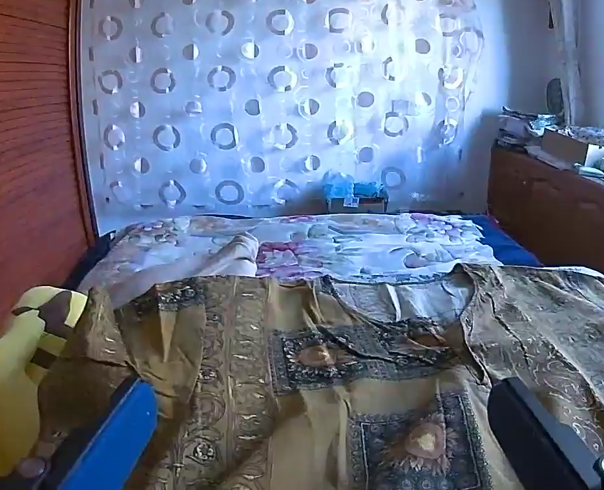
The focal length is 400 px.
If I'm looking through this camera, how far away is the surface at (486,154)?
2.213 metres or so.

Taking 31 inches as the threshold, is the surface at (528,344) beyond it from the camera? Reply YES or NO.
NO

